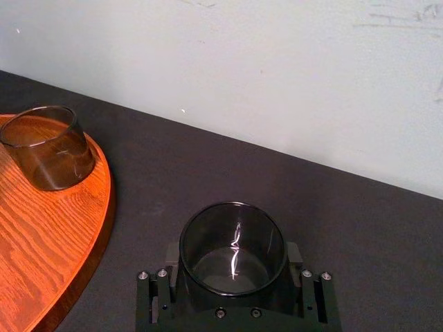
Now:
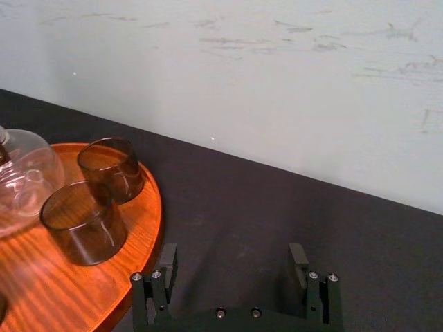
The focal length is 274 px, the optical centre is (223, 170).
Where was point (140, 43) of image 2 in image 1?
out of view
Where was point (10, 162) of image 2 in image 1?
out of view
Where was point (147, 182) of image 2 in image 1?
[99, 163]
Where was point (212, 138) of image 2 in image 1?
[183, 110]
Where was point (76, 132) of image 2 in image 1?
[20, 102]
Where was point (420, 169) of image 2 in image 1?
[428, 147]
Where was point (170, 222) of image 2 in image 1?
[123, 212]
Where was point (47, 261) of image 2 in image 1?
out of view
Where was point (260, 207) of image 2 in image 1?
[235, 192]
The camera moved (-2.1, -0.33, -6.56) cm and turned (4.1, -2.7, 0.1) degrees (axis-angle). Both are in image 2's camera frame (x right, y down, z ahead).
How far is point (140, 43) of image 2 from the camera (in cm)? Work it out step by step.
In image 1: out of view, so can't triangulate
Depth: about 41.5 cm
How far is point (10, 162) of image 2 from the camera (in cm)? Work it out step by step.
In image 1: out of view, so can't triangulate
Depth: about 27.8 cm
